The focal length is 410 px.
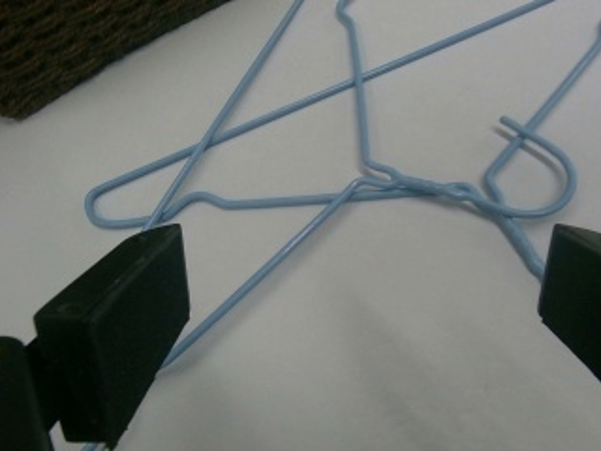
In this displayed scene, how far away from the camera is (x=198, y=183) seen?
24.2 centimetres

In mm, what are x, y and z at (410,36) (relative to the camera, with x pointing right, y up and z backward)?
(73, 125, -266)

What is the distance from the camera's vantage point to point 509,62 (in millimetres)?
238

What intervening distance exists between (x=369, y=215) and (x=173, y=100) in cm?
16.0

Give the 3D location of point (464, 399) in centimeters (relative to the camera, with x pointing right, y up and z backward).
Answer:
(6.6, -7.0, -16.0)

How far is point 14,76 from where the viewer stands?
0.278m

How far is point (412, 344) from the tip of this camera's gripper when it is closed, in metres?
0.084

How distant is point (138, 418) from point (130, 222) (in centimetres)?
10.3

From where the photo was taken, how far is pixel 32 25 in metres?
0.267

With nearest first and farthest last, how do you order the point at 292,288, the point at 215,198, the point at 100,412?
the point at 100,412
the point at 292,288
the point at 215,198

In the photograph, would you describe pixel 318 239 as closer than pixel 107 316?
No

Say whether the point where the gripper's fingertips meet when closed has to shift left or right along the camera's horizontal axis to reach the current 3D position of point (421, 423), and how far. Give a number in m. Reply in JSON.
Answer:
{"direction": "right", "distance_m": 0.033}

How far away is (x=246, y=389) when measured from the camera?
0.592ft

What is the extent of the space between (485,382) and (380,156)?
0.407ft

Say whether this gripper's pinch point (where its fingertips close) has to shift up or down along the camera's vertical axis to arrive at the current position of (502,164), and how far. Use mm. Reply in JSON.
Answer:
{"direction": "up", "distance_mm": 38}

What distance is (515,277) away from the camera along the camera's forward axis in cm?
17.9

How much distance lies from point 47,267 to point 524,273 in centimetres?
24.8

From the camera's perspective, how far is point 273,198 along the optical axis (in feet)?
0.735

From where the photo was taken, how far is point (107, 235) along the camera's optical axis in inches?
9.31

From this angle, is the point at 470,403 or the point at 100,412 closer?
the point at 100,412

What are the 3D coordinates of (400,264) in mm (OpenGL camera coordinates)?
(48, -18, -193)

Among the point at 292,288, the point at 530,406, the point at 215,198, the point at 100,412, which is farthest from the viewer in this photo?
the point at 215,198

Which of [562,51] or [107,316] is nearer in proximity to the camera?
[107,316]

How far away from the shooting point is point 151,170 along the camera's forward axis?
251 mm

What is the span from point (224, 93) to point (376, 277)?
164 mm

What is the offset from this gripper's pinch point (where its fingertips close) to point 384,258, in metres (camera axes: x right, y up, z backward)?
(0.025, -0.010, -0.085)

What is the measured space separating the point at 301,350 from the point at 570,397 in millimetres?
110
